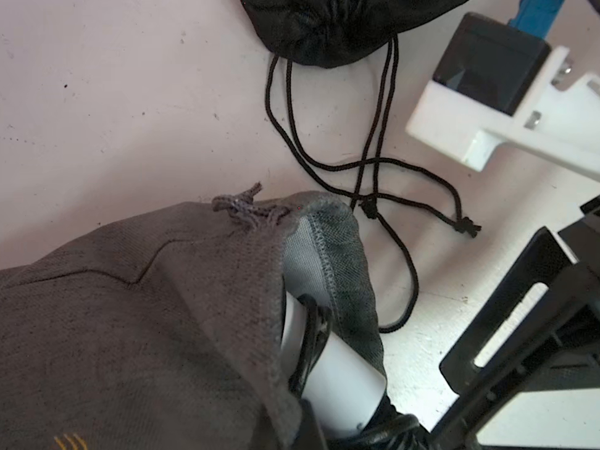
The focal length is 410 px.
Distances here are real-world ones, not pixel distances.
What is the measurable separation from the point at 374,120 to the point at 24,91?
8.98 inches

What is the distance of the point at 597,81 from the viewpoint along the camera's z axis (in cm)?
14.3

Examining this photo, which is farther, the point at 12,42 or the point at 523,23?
the point at 12,42

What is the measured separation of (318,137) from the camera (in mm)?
270

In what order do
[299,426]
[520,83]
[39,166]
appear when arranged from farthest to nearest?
[39,166], [520,83], [299,426]

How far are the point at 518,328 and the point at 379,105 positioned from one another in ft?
0.566

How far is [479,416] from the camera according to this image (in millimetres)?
152

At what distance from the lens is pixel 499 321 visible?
0.632ft

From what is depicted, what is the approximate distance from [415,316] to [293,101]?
0.149 metres

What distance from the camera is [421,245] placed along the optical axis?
26.8cm

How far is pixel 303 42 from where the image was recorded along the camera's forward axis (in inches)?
10.07

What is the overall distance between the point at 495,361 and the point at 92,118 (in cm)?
25.1

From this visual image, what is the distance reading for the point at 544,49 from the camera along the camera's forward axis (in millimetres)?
138

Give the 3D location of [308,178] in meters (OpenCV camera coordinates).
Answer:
(0.005, -0.029, 0.266)

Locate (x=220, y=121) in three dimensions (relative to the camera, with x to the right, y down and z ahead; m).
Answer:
(-0.052, -0.064, 0.264)

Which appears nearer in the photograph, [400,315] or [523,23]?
[523,23]

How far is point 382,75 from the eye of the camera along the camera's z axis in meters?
0.278

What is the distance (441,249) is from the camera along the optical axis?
26.9 cm

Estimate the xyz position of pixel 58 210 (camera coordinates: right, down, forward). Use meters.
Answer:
(-0.149, -0.009, 0.248)

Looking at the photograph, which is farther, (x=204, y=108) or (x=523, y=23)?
(x=204, y=108)

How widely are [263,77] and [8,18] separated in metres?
0.174

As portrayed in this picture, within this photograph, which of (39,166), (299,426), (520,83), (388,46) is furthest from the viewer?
(388,46)

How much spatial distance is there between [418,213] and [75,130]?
22.5cm
